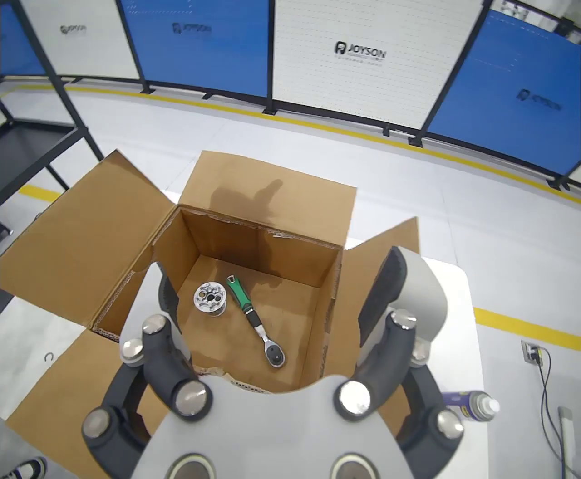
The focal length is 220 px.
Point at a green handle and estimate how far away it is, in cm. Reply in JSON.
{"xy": [238, 293], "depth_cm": 43.5}
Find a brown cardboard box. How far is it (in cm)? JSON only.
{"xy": [269, 225], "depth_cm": 36.9}
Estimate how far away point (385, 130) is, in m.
2.03
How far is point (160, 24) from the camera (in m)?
1.78
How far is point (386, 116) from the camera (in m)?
1.96
